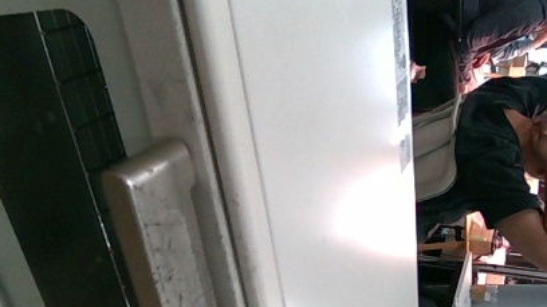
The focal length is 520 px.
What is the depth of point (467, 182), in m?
1.361
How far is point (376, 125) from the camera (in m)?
0.277
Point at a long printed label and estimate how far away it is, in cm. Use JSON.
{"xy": [397, 20], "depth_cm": 29.7}
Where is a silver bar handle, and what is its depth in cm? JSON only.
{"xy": [170, 262], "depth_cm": 15.8}
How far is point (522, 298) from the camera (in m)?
2.625
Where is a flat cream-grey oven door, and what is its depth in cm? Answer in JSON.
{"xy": [30, 168], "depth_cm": 26.6}
